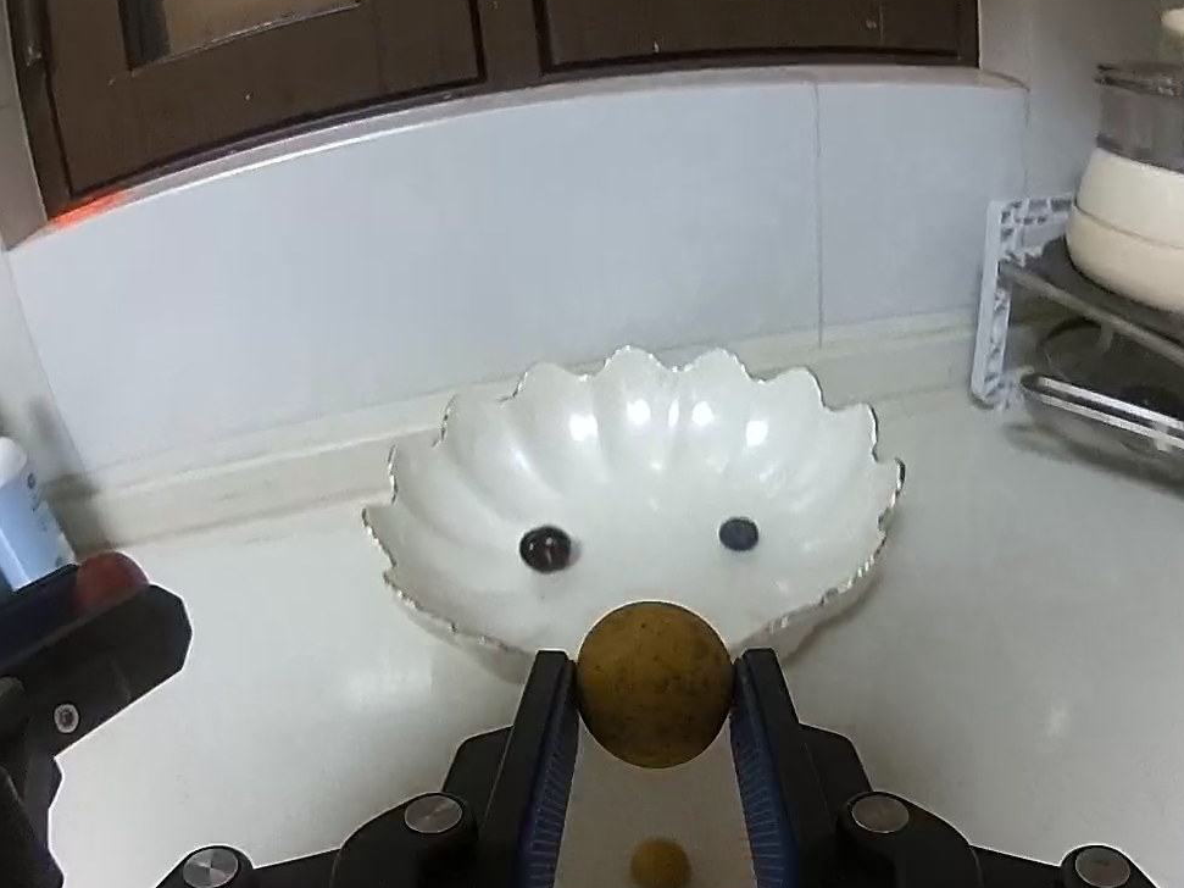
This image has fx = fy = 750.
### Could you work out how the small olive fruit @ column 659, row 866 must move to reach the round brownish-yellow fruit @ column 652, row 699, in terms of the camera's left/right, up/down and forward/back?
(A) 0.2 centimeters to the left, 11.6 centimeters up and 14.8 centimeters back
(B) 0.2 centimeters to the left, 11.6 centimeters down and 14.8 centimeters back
(A)

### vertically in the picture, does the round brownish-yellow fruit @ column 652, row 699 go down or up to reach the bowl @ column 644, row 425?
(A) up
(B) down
(A)

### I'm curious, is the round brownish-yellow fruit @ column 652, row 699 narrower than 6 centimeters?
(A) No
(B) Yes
(B)

